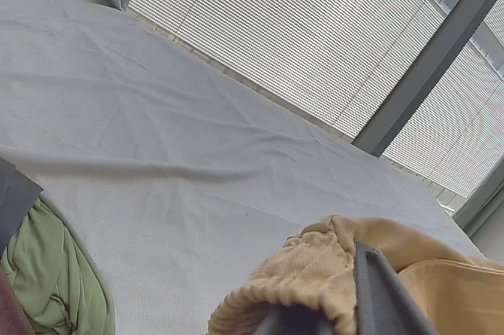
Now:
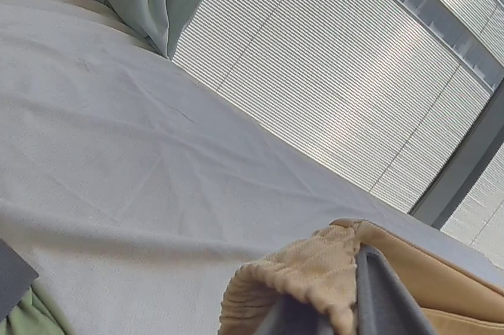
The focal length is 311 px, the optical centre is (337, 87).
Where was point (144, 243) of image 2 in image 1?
[109, 166]
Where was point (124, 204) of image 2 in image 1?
[93, 140]
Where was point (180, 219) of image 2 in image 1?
[135, 148]
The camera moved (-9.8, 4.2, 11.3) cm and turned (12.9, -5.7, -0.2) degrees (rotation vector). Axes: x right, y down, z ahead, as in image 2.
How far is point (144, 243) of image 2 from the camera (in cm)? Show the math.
Match in image 1: (109, 166)
Lens distortion: too large to triangulate
Estimated depth ≈ 25.4 cm
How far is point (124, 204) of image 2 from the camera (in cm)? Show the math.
Match in image 1: (93, 140)
Lens distortion: too large to triangulate
Estimated depth ≈ 28.1 cm
